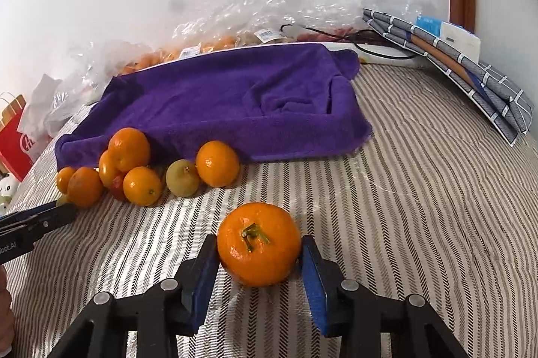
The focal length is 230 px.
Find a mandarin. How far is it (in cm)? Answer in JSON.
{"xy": [258, 244], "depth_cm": 10.1}
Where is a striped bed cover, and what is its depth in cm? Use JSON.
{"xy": [423, 227], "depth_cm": 12.3}
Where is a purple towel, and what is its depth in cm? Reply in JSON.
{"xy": [239, 103], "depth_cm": 24.5}
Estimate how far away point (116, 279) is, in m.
0.129
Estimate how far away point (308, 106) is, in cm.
21.1
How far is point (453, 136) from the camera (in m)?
0.175
